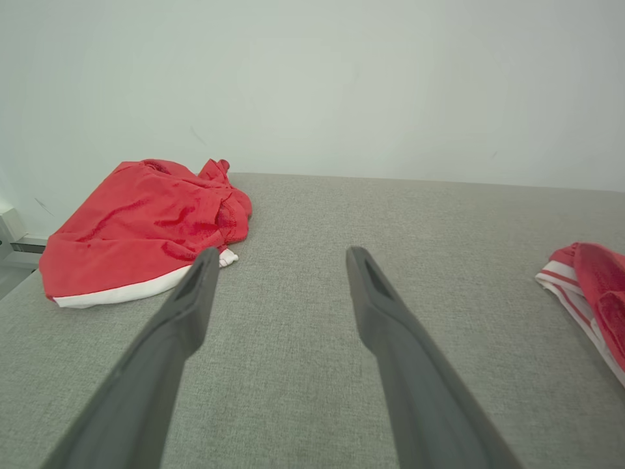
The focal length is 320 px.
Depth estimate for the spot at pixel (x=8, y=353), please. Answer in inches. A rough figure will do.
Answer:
8 in
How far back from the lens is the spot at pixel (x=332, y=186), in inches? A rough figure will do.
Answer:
17 in
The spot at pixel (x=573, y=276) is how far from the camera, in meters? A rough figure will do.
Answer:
0.26 m
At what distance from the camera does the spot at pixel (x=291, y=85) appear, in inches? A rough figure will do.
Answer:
23 in
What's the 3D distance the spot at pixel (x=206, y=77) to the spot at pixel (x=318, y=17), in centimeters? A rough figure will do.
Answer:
22 cm
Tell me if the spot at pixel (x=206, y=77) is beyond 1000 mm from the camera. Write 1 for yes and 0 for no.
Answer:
0
